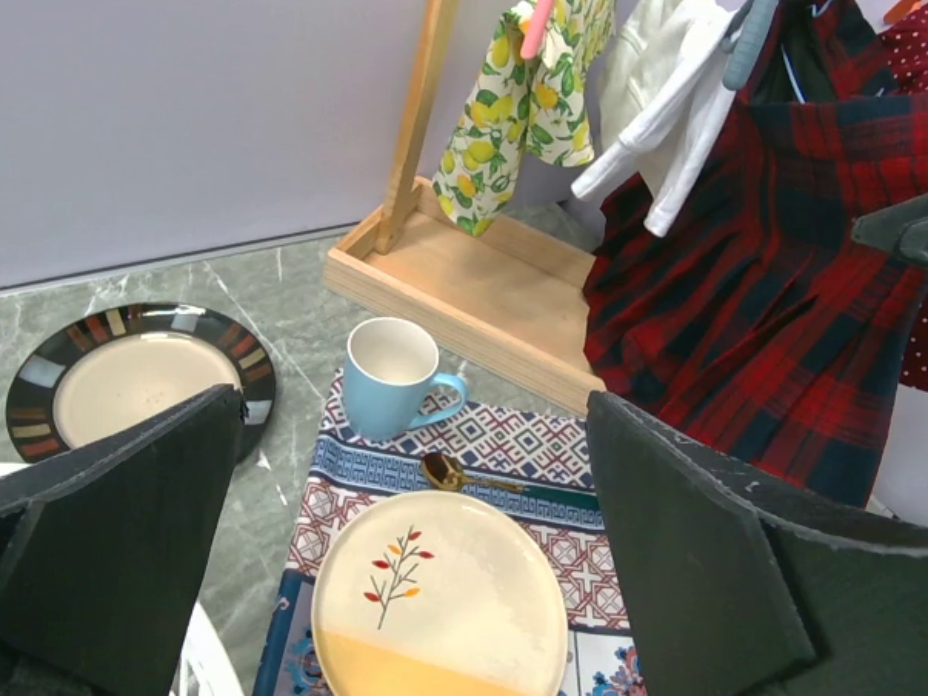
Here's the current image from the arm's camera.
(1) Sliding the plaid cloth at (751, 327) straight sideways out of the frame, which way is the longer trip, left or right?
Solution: left
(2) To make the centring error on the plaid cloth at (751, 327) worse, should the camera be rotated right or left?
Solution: left
